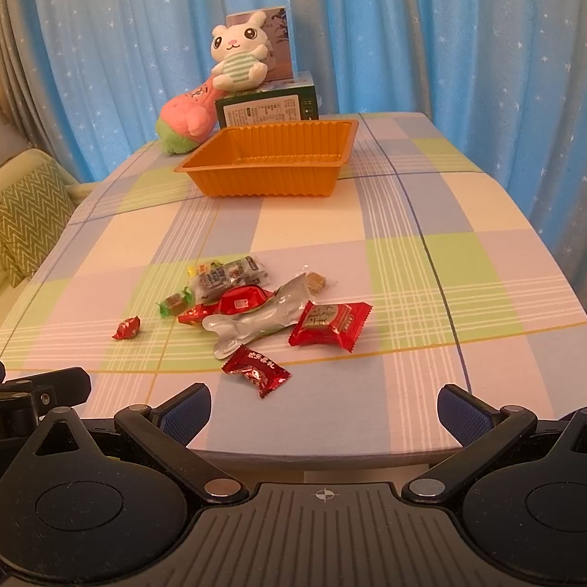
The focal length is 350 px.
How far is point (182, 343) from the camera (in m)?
0.338
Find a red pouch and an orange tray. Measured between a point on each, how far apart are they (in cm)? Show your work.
Red pouch: at (329, 324), depth ≈ 29.5 cm
Orange tray: at (284, 147), depth ≈ 61.8 cm
Gap in the image plane ≈ 32.6 cm
Depth gap = 61.8 − 29.5 = 32.3 cm
Total distance = √(gap in the image plane² + depth gap²) = √(32.6² + 32.3²) = 45.9 cm
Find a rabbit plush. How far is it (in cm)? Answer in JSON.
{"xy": [241, 46], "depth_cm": 54.8}
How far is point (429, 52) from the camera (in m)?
0.705
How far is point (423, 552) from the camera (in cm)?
4.1
